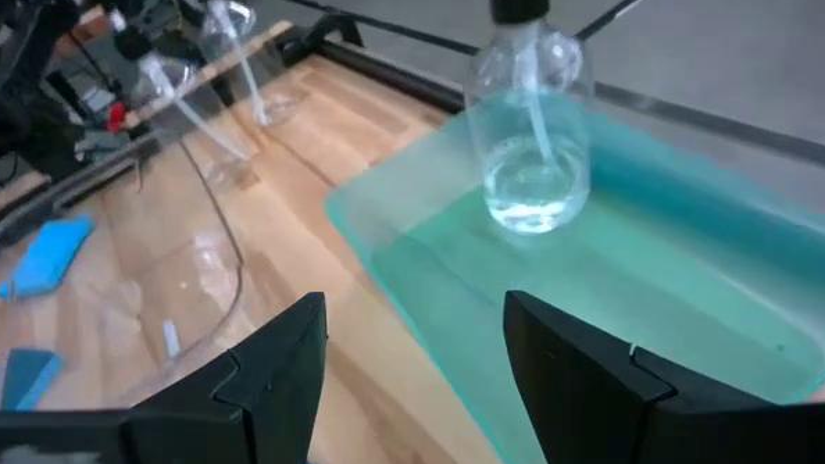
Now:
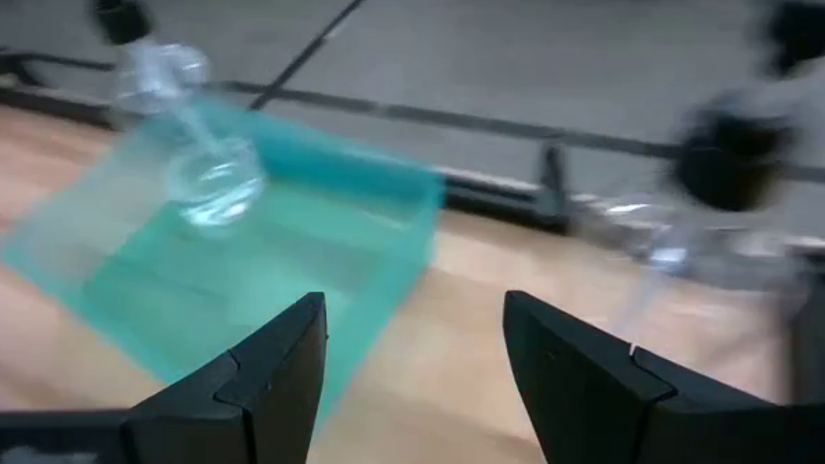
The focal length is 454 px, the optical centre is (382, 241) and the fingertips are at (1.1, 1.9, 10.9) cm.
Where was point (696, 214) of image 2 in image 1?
out of view
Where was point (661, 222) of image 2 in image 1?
out of view
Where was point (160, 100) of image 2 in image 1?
[521, 93]
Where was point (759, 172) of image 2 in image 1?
out of view
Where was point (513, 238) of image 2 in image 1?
out of view
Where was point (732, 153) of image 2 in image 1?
out of view
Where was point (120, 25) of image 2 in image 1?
[513, 2]
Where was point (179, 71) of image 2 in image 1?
[551, 64]
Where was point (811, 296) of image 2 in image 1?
out of view
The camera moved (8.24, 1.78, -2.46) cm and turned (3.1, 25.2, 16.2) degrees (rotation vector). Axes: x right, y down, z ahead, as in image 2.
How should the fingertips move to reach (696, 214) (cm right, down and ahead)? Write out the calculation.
Same point in image 1: out of view, so can't triangulate
Estimated depth ≈ 13.8 cm
Right of the camera ≈ 9.7 cm
Down from the camera ≈ -0.8 cm
From the fingertips = (right, down, depth) − fingertips = (9.7, -0.8, 13.8) − (1.1, 1.9, 10.9) = (8.6, -2.7, 2.9) cm
Would closing now pinch that exact spot? no
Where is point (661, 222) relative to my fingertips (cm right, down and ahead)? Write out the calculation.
Same point in image 1: out of view, so can't triangulate
Estimated depth ≈ 15.1 cm
Right of the camera = (x − centre x) × depth ÷ focal length = (661 − 382) × 15.1 ÷ 454 = 9.3 cm
Down from the camera = (y − centre y) × depth ÷ focal length = (222 − 241) × 15.1 ÷ 454 = -0.6 cm
From the fingertips = (right, down, depth) − fingertips = (9.3, -0.6, 15.1) − (1.1, 1.9, 10.9) = (8.2, -2.5, 4.2) cm
Would closing now pinch that exact spot? no
